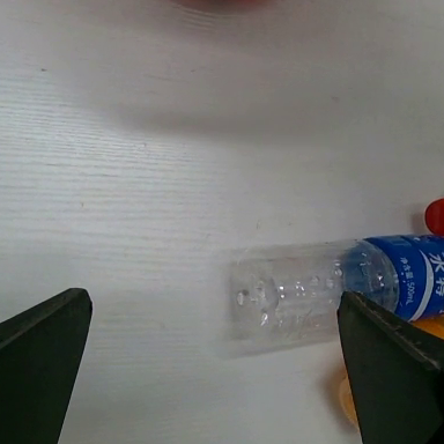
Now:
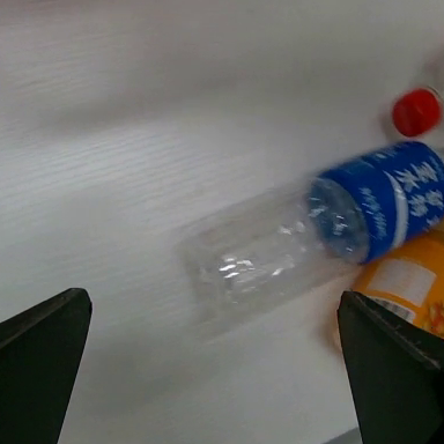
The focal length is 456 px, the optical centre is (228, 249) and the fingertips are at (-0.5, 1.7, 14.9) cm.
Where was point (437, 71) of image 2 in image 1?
out of view
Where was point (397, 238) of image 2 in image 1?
[419, 309]
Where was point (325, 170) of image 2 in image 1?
[369, 237]
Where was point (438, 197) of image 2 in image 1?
out of view
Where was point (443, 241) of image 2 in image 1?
out of view
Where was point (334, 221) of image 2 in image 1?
[375, 277]
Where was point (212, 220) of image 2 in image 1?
[264, 250]
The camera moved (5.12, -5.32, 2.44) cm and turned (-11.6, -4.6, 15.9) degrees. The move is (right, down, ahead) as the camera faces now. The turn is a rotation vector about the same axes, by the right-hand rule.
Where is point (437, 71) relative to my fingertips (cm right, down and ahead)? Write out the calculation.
In image 1: out of view, so can't triangulate
Depth: about 31.2 cm
Right of the camera: about 14.5 cm
Down from the camera: about -12.4 cm
From the fingertips = (right, down, depth) - fingertips = (14.5, -12.4, 31.2) - (-0.5, 1.7, 14.9) = (15.0, -14.1, 16.3) cm
Is that point where the fingertips would close? no
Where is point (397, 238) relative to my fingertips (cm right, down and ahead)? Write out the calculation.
In image 1: (419, 309)
Lens distortion: small
Corrected for the turn = (419, 309) rotated by (11.6, 4.6, -15.9) degrees = (461, 156)
Shift in y = 156 - 238 = -82 px
Pixels from centre = 156 - 249 = -93 px
Depth = (focal length * move down - pixels from centre * move ahead) / shift = (456 * (-5.32) - (-93) * 2.44) / (-82) = (-2425.92 - (-226.92)) / (-82) = -2199 / (-82) = 26.8 cm
Right of the camera = (x - centre x) * depth / focal length = (397 - 228) * 26.8 / 456 = 9.9 cm
Down from the camera = (y - centre y) * depth / focal length = (238 - 249) * 26.8 / 456 = -0.6 cm
From the fingertips = (right, down, depth) - fingertips = (9.9, -0.6, 26.8) - (-0.5, 1.7, 14.9) = (10.4, -2.3, 11.9) cm
Is that point where the fingertips would close? no
